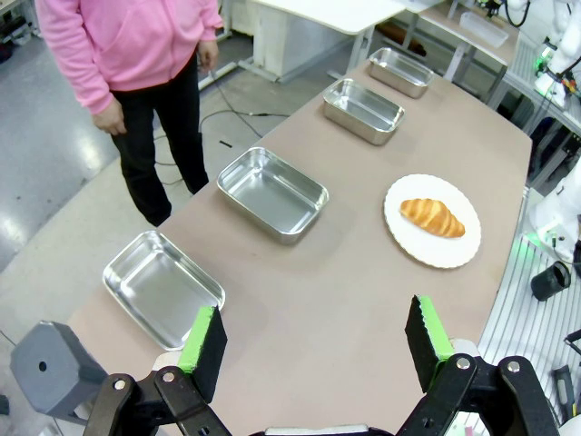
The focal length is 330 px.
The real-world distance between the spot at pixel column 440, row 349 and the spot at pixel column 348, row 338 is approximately 43.6 cm.
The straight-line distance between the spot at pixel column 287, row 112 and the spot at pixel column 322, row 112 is 138.0 cm.
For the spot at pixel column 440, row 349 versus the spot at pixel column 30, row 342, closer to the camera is the spot at pixel column 440, row 349.
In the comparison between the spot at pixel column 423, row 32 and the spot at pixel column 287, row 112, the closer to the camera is the spot at pixel column 287, row 112.
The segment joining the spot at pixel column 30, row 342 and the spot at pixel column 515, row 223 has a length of 148.9 cm.
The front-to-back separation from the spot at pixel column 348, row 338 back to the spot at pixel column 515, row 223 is 16.5 cm.
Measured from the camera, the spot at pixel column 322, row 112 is 78.5 cm away.
